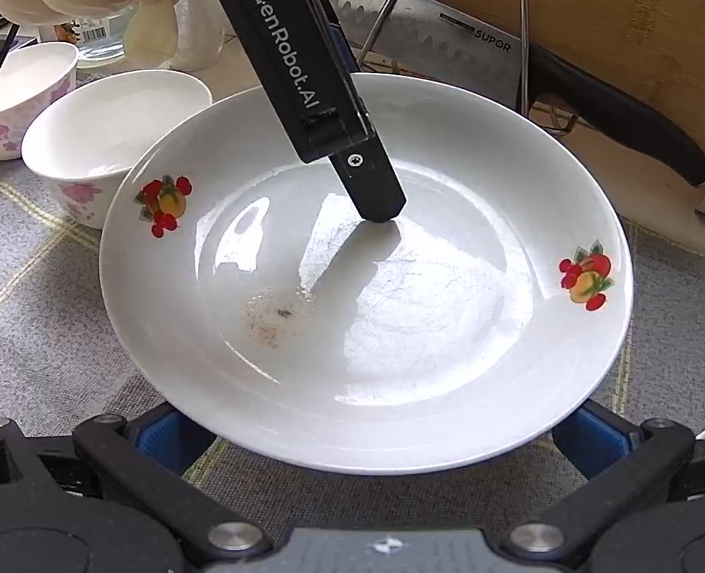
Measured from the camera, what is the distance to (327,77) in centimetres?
11.9

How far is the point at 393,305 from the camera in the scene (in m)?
0.160

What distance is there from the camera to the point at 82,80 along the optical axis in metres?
0.384

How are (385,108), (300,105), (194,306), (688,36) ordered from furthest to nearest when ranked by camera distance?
(688,36) → (385,108) → (194,306) → (300,105)

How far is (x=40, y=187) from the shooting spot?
282 millimetres

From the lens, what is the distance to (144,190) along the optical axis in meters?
0.150

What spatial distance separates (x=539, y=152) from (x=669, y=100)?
0.146 metres

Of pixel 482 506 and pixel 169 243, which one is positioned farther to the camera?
pixel 482 506

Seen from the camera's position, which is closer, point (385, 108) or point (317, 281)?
point (317, 281)

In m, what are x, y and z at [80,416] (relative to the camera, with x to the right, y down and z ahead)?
(-0.115, 0.055, 0.189)

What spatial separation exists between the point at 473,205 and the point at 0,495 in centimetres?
17.4

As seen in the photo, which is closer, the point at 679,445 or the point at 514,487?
the point at 679,445

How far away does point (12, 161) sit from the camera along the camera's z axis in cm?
29.9

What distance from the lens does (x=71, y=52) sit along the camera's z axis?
31.1 cm

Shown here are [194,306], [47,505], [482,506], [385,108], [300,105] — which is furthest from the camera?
[385,108]

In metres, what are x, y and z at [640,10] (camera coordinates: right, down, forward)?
(0.163, -0.158, 0.229)

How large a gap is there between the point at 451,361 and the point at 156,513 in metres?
0.102

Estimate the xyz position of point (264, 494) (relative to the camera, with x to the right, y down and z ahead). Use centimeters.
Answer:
(-3.3, 7.7, 17.7)

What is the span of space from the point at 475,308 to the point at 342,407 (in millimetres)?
56

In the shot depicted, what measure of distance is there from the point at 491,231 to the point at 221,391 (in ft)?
0.362

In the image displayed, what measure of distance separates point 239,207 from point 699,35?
27.0 cm

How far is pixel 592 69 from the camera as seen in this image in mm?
256

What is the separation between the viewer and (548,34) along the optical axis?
0.844 ft
